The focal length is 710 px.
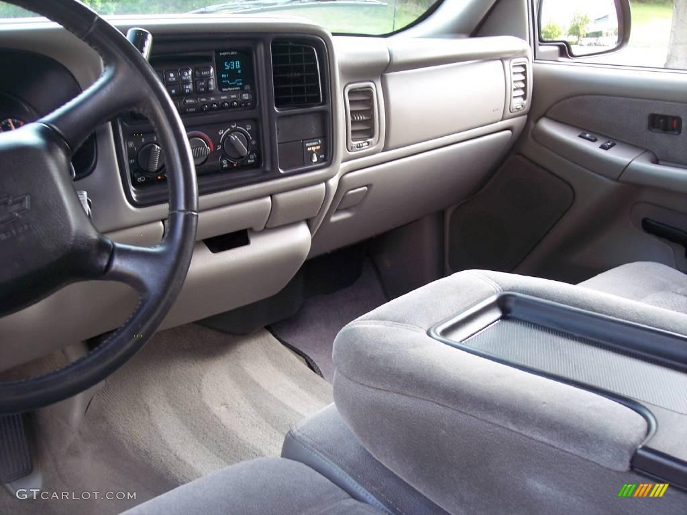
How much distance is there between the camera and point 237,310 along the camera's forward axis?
6.77 ft

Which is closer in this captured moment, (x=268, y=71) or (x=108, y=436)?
(x=268, y=71)

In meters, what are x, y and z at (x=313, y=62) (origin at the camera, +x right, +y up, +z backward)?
(-0.06, 0.41, -1.47)

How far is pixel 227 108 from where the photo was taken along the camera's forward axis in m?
1.35

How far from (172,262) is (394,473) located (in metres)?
0.39

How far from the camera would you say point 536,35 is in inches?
89.7

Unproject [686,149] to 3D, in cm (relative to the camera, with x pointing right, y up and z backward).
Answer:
(95, 30, -196)

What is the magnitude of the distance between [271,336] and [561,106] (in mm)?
1144

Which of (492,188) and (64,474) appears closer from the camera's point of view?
(64,474)

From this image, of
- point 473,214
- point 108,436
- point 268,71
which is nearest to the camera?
point 268,71

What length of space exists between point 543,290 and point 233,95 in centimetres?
69

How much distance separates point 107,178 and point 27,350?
0.37 m

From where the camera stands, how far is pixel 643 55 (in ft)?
6.97

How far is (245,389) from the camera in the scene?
1.95m

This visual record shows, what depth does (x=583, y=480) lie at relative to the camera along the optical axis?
0.68m

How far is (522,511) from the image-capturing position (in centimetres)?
73

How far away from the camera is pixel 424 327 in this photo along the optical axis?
0.97 metres

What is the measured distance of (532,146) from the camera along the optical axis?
226 cm

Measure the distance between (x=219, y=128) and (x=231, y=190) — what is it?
12 centimetres

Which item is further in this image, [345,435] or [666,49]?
[666,49]

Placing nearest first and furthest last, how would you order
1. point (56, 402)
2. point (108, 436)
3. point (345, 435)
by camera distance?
1. point (56, 402)
2. point (345, 435)
3. point (108, 436)

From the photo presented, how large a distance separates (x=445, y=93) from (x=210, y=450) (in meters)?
1.10

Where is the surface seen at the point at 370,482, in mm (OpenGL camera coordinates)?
(35, -299, -939)
